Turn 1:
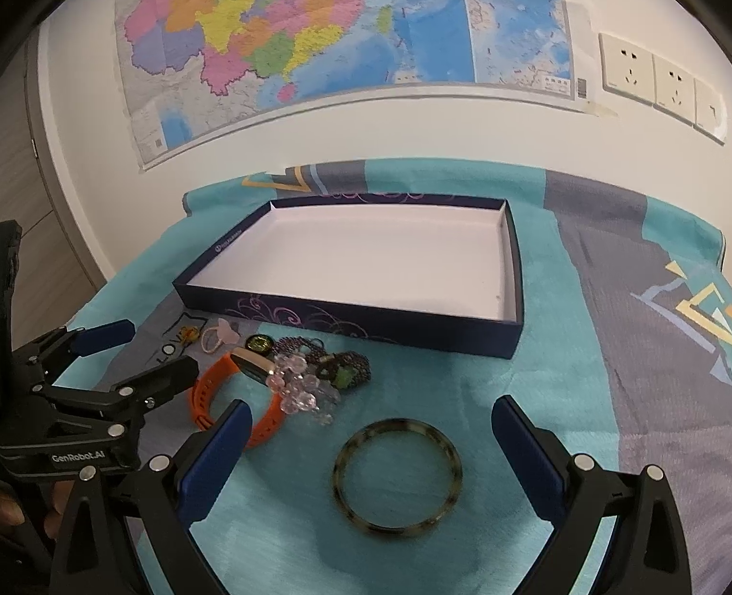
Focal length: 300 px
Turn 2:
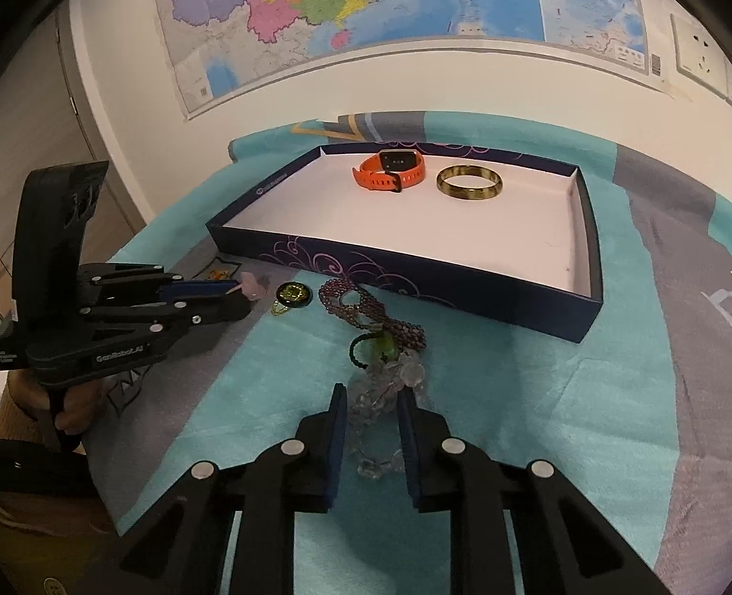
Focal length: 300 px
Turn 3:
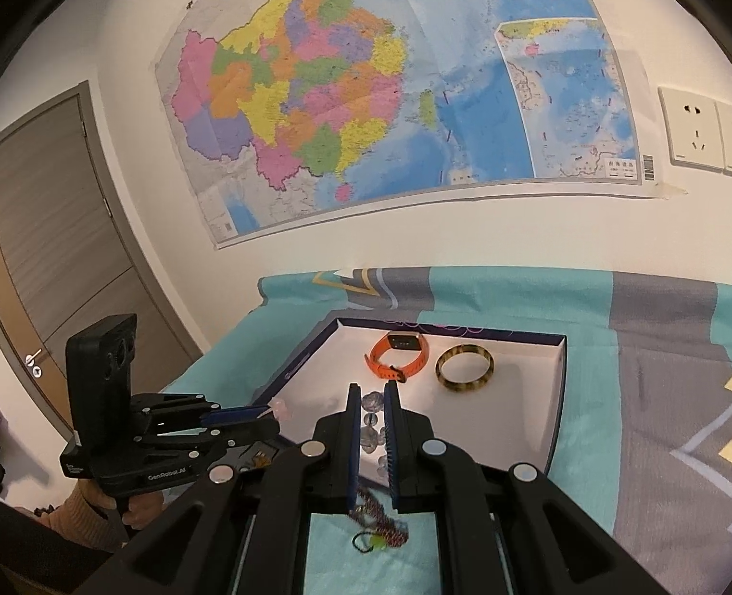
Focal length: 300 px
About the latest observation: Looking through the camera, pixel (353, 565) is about 15 cm away.
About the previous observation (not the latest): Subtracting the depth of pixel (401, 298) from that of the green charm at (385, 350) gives -3 cm.
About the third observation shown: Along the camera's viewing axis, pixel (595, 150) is 22 cm out.
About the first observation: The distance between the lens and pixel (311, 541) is 10 cm.
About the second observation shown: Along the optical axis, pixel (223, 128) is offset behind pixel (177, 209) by 14 cm.
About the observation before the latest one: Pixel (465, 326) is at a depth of 15 cm.
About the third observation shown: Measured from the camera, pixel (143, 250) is 113 cm away.
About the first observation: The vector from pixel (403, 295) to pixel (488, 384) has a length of 10 cm.
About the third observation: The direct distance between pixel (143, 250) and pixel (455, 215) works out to 143 cm.
